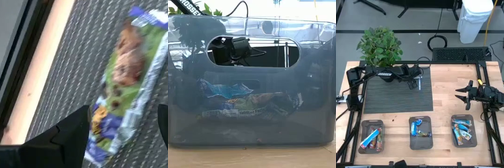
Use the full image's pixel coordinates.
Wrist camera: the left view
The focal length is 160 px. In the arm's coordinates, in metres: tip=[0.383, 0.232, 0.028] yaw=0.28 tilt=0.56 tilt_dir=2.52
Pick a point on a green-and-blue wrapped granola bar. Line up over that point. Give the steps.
Green-and-blue wrapped granola bar: pixel (131, 82)
Where the gripper would land: (127, 107)
Gap right in the picture ≈ 0.003 m
Gap up in the picture ≈ 0.019 m
Picture right, in the arm's axes = (cos(yaw), sin(yaw)) = (cos(0.28), sin(0.28)) = (0.961, 0.276)
Picture up, in the arm's axes = (-sin(yaw), cos(yaw)) = (-0.276, 0.961)
Move = gap right × picture right + gap up × picture up = 0.003 × (0.961, 0.276) + 0.019 × (-0.276, 0.961) = (-0.002, 0.019) m
Goal = tip + move = (0.383, 0.232) + (-0.002, 0.019) = (0.381, 0.251) m
Distance to move = √((-0.002)² + 0.019²) = 0.019 m
Already lined up (within 0.02 m)? 0.019 < 0.02, so yes
